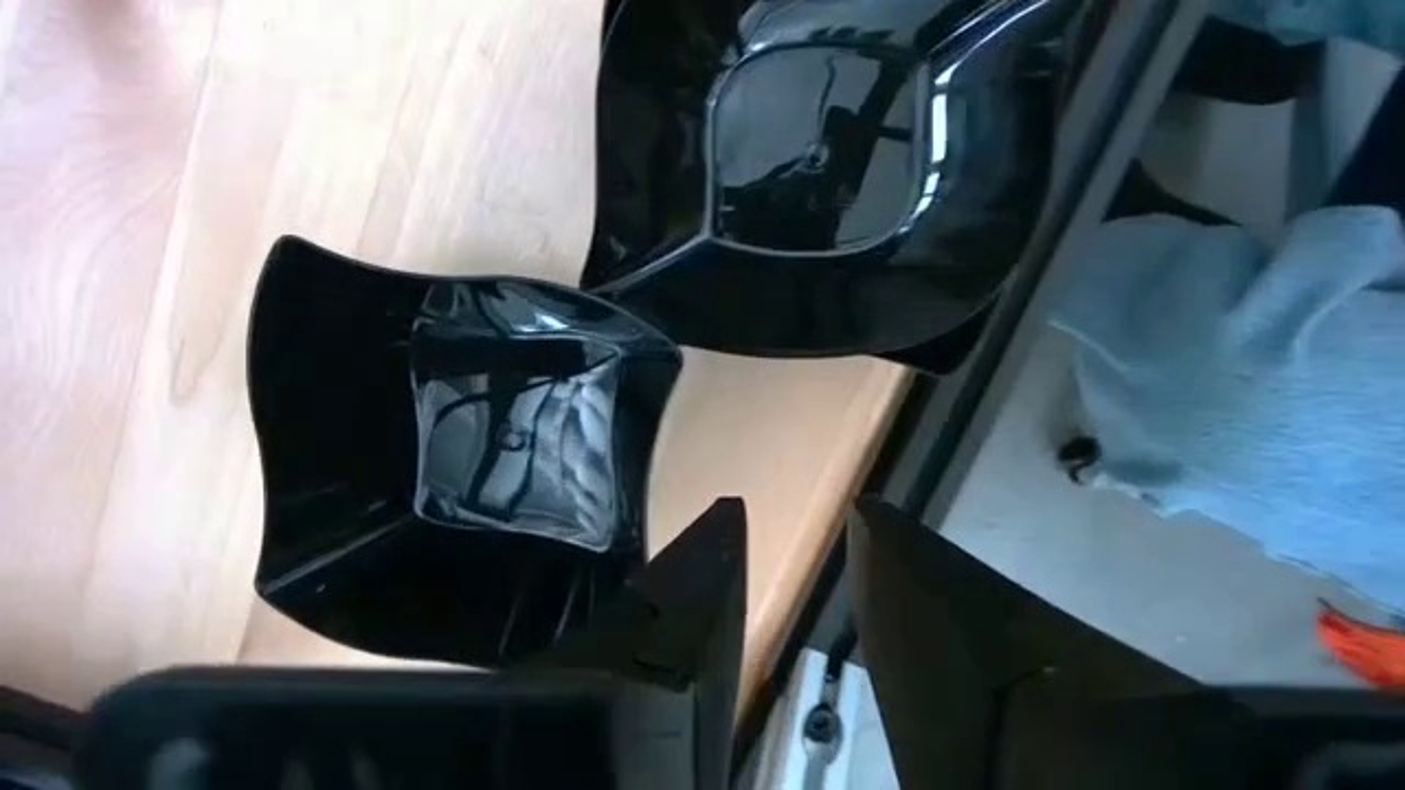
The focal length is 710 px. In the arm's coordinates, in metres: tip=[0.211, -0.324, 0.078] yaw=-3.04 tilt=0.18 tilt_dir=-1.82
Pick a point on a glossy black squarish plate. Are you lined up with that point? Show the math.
Glossy black squarish plate: at (462, 393)
Going straight down, the gripper lands at: (728, 418)
Gap right in the picture ≈ -0.062 m
Gap up in the picture ≈ 0.012 m
Picture right, in the arm's axes = (cos(yaw), sin(yaw)) = (cos(-3.04), sin(-3.04)) = (-0.995, -0.101)
Picture up, in the arm's axes = (-sin(yaw), cos(yaw)) = (0.101, -0.995)
Move = gap right × picture right + gap up × picture up = -0.062 × (-0.995, -0.101) + 0.012 × (0.101, -0.995) = (0.063, -0.006) m
New position = tip + move = (0.211, -0.324) + (0.063, -0.006) = (0.274, -0.330) m
Distance to move = √(0.063² + (-0.006)²) = 0.063 m
Lined up (within 0.02 m)? 0.063 ≥ 0.02, so no
